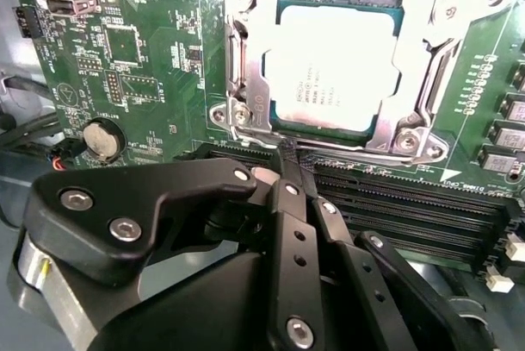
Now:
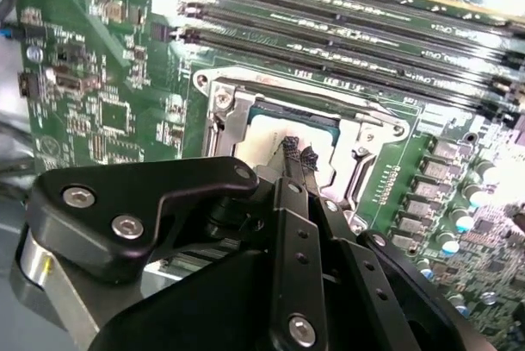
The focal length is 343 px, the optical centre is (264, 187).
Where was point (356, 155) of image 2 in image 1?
[430, 46]
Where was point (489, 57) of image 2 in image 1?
out of view
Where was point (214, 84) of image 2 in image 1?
out of view
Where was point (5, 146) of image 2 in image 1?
[33, 104]
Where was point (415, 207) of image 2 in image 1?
[521, 111]
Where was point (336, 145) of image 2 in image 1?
[400, 34]
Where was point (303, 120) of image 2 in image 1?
[350, 5]
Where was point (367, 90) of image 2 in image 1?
out of view
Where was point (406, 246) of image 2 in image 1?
[506, 169]
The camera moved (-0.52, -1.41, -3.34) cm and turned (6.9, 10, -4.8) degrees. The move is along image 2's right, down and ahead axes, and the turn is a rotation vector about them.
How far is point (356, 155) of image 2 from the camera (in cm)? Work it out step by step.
Same point in image 1: (430, 46)
Lens distortion: small
Without the rotation = (430, 46) rotated by (-6.9, -10, 4.8) degrees = (365, 110)
Parallax in y = 110 - 155 = -45 px
Pixels from centre = 110 - 187 = -77 px
Depth = (focal length * move down - pixels from centre * move ahead) / parallax = (343 * (-1.41) - (-77) * (-3.34)) / (-45) = (-483.63 - 257.18) / (-45) = -740.81 / (-45) = 16.5 cm
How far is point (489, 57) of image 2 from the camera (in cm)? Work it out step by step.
Same point in image 1: out of view, so can't triangulate
Estimated depth ≈ 13.5 cm
